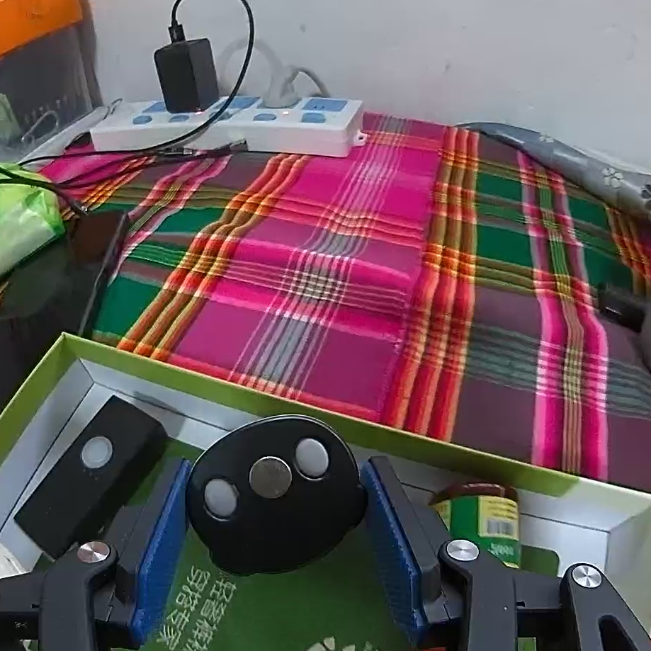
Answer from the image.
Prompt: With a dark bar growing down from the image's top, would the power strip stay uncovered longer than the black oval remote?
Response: no

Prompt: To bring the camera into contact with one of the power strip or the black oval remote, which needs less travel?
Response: the black oval remote

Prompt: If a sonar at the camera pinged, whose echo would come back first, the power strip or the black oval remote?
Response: the black oval remote

